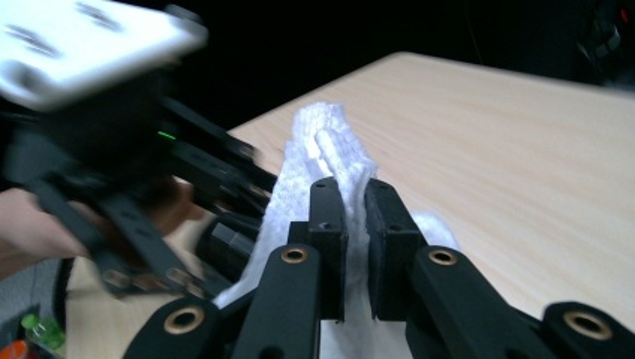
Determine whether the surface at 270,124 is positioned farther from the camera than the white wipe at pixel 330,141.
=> yep
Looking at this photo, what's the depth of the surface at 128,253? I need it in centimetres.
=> 13.6 centimetres.
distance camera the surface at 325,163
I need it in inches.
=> Estimated at 4.7 inches.
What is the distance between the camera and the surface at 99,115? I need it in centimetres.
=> Estimated at 11.6 centimetres.
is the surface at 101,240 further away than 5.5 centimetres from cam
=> yep
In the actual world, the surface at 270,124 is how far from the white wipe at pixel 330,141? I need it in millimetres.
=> About 371 millimetres, straight-line.
